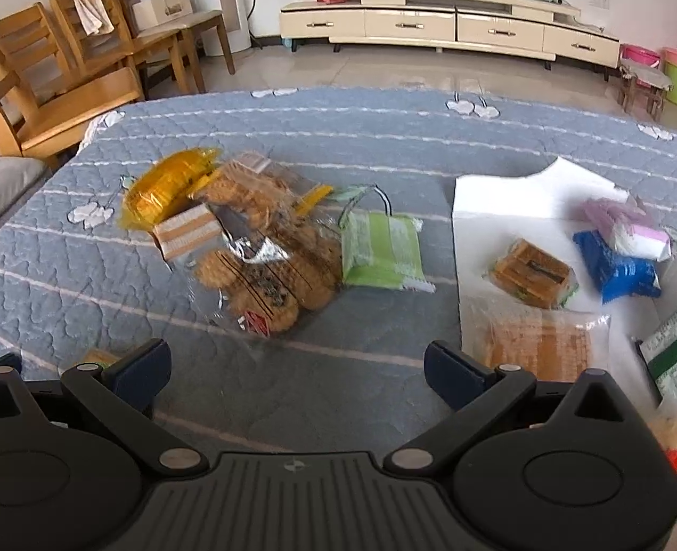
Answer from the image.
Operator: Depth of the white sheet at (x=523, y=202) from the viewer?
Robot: 29.0 centimetres
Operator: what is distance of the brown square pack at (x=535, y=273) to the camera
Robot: 23.0 centimetres
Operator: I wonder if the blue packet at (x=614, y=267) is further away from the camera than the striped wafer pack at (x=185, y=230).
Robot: no
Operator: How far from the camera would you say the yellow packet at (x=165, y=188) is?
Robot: 29.6 centimetres
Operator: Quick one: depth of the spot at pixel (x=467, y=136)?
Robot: 37.5 centimetres
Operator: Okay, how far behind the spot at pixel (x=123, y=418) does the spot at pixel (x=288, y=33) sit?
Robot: 221.7 centimetres
